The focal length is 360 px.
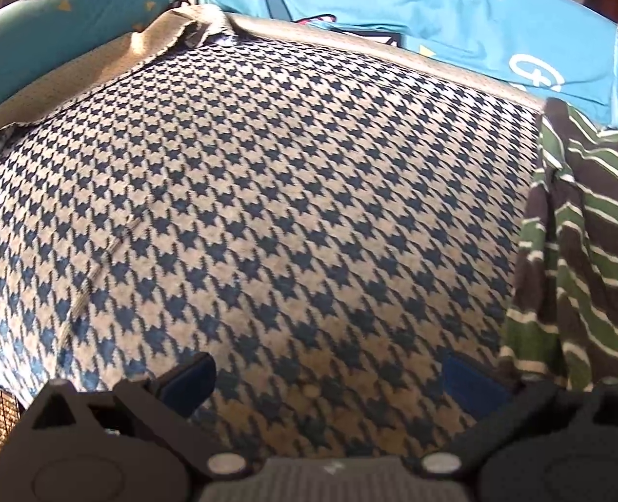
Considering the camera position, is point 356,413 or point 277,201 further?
point 277,201

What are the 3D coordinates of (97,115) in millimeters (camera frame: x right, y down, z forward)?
(-231, -149, 327)

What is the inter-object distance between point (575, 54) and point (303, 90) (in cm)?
37.7

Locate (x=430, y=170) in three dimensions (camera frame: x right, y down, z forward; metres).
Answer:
(0.103, -0.070, 0.291)

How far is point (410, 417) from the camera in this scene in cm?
15.9

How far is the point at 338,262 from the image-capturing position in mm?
221

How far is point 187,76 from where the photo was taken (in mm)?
386

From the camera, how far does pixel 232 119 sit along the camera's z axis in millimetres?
327

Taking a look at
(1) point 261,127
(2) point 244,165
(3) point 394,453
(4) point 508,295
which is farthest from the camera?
(1) point 261,127

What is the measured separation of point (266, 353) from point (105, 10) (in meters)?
0.513

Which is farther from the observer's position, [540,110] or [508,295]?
[540,110]

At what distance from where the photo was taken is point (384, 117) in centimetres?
33.7

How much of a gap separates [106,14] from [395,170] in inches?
18.11

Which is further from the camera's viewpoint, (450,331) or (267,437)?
(450,331)

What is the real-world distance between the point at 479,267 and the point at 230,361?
16.8cm

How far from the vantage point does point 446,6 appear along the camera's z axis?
386 mm

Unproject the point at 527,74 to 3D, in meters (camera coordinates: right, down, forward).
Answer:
(0.289, -0.245, 0.385)

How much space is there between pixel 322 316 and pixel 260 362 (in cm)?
4.2

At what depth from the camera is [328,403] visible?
16.4 cm

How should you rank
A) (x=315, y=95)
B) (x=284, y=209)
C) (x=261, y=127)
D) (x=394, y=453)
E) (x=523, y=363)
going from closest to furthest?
(x=394, y=453)
(x=523, y=363)
(x=284, y=209)
(x=261, y=127)
(x=315, y=95)

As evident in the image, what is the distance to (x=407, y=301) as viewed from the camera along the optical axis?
0.667 feet

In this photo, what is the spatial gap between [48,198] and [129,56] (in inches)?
11.88

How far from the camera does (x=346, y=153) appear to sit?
300 millimetres
